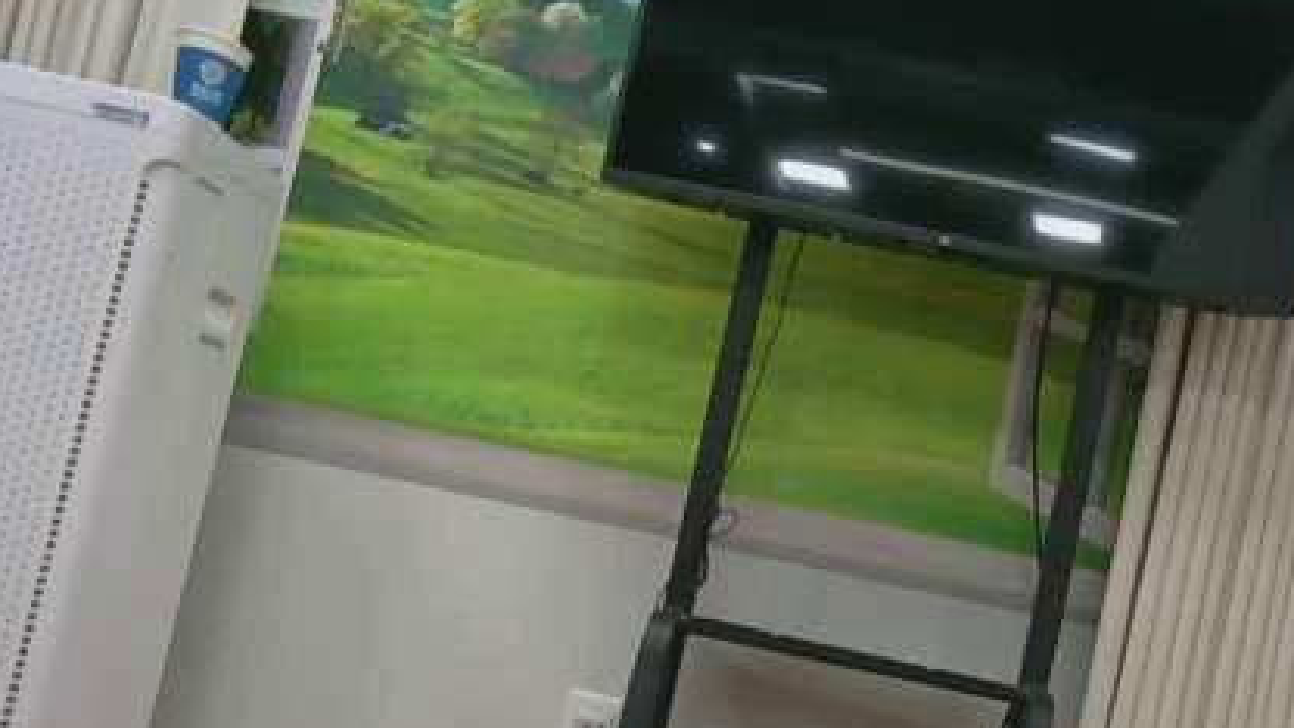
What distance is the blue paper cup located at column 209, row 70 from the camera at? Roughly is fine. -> 147 centimetres
